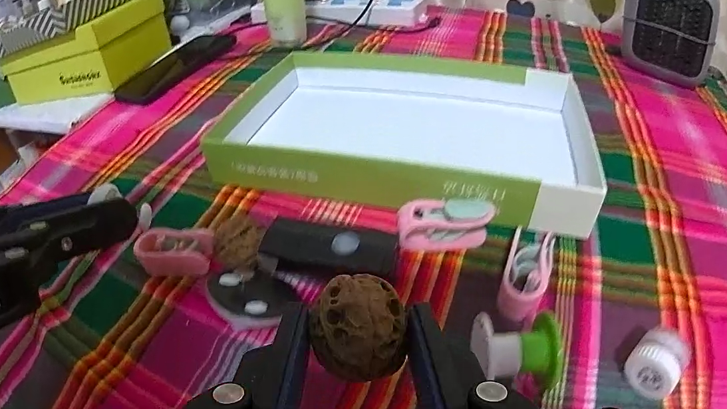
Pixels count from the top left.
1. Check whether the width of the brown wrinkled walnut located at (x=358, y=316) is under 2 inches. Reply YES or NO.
YES.
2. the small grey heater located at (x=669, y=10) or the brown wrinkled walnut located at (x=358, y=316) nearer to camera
The brown wrinkled walnut.
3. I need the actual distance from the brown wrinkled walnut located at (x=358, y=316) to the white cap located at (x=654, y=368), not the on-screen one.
12.7 centimeters.
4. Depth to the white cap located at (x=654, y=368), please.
12.5 centimeters.
